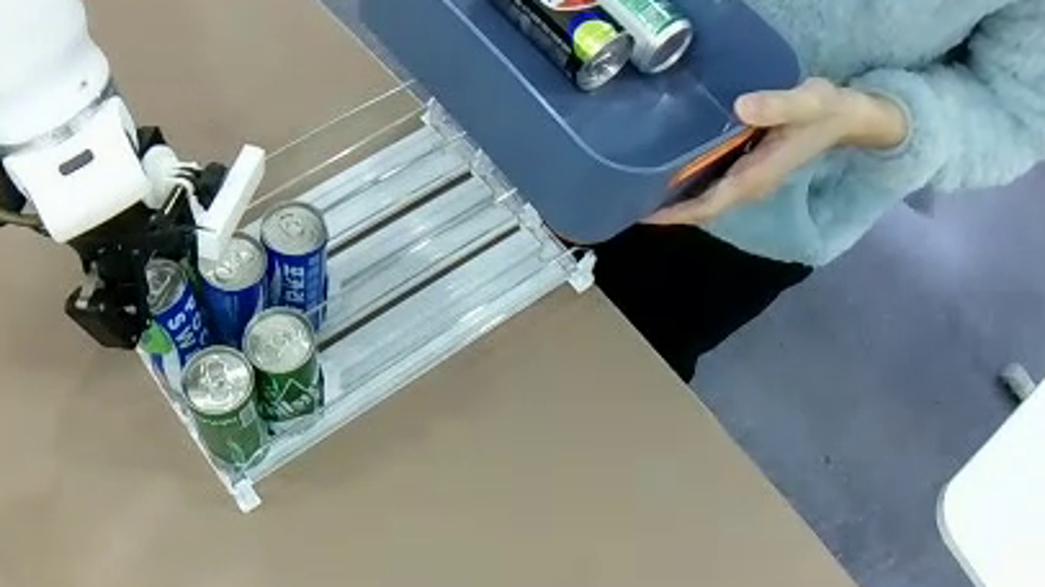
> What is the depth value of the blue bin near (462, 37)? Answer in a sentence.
Looking through the camera, the blue bin near (462, 37) is about 59.3 centimetres away.
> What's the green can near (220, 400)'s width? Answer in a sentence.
The physical width of the green can near (220, 400) comes out to 4.3 centimetres.
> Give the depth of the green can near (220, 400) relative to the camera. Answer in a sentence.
From the viewpoint of this photo, the green can near (220, 400) is 63.0 centimetres away.
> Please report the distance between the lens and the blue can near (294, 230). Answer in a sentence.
Measured from the camera, the blue can near (294, 230) is 68.8 centimetres away.
